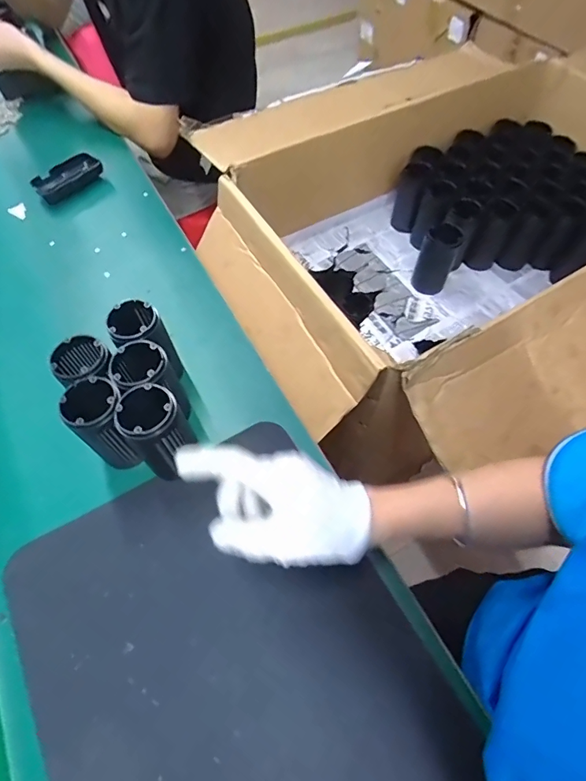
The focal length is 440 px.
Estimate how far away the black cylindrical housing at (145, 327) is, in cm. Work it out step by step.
Opposite edges: (106, 325), (181, 361)
Physical span ≈ 9.1 cm
Apparent span = √((181 - 106)² + (361 - 325)²) = 83 px
Depth = focal length · physical span / apparent span = 440 · 9.1 / 83 = 48.2 cm
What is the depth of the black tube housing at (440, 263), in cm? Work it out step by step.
Opposite edges: (451, 224), (421, 294)
Physical span ≈ 11.9 cm
Apparent span = √((451 - 421)² + (294 - 224)²) = 76 px
Depth = focal length · physical span / apparent span = 440 · 11.9 / 76 = 68.9 cm
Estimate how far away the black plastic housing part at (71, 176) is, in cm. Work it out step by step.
Opposite edges: (39, 195), (99, 160)
Physical span ≈ 11.2 cm
Apparent span = √((99 - 39)² + (195 - 160)²) = 69 px
Depth = focal length · physical span / apparent span = 440 · 11.2 / 69 = 71.4 cm
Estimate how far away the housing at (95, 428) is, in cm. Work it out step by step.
Opposite edges: (87, 378), (118, 469)
Physical span ≈ 9.5 cm
Apparent span = √((118 - 87)² + (469 - 378)²) = 96 px
Depth = focal length · physical span / apparent span = 440 · 9.5 / 96 = 43.5 cm
